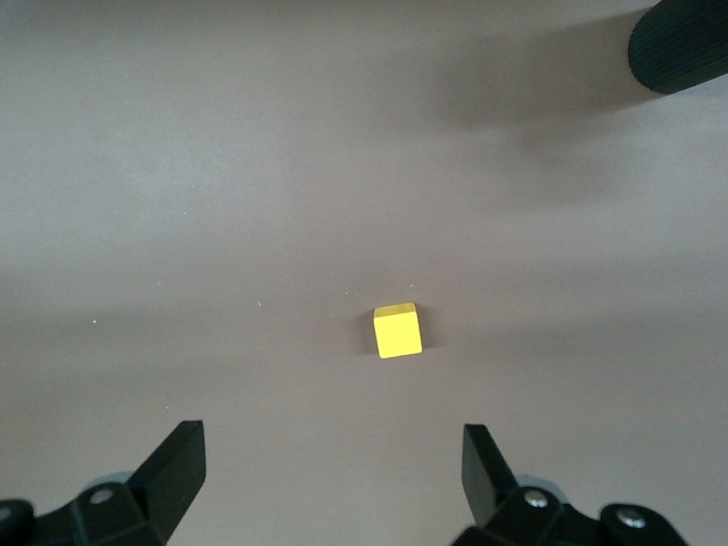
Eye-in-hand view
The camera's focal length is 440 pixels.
### Give me the depth of the surface at (303, 109). [centimetres]
Roughly 50.9 cm.

### What's the camera's distance to the surface at (495, 248)? [centimetres]
It's about 52.4 cm away.

### In terms of distance to the camera, which is greater: the surface at (629, 516) or the surface at (408, 386)?
The surface at (408, 386) is the farther one.

### The surface at (163, 306) or the surface at (511, 19), which one's closer?
That's the surface at (511, 19).

### The surface at (163, 306) is how far from the surface at (303, 109)? [centimetres]
Looks like 30.1 cm.

